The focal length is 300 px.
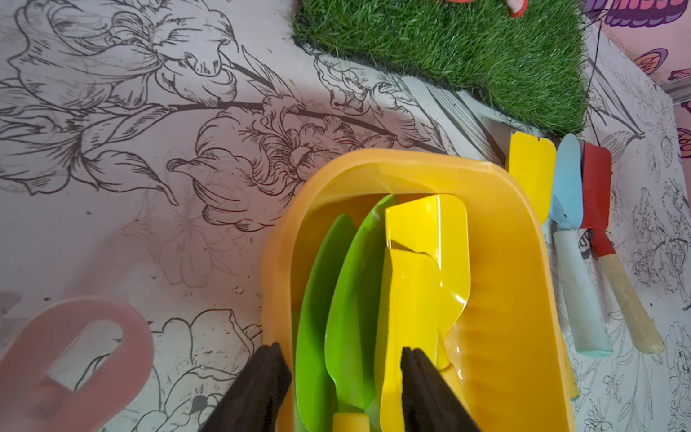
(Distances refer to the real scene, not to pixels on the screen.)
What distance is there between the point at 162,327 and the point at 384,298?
99mm

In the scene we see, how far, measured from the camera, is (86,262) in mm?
128

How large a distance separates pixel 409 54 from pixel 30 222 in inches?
8.69

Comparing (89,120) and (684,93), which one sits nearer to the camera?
(89,120)

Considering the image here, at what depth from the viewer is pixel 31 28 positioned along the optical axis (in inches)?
4.88

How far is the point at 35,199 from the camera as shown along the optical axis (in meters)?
0.121

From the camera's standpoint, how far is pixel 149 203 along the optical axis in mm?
140

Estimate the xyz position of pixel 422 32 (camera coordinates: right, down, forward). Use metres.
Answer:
(0.055, -0.124, 0.209)

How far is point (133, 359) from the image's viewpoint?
12.9 cm

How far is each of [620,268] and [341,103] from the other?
0.334 metres

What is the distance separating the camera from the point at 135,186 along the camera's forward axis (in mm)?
138

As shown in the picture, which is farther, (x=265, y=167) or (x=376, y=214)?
(x=265, y=167)

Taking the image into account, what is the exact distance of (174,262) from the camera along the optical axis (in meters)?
0.143

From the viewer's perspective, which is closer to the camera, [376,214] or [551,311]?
[376,214]

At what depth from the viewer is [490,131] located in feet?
0.883

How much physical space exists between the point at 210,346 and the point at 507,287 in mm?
160

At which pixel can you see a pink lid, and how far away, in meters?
(19, 386), 0.108 meters

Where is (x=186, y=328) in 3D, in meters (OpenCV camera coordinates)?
(-0.073, 0.048, 0.143)
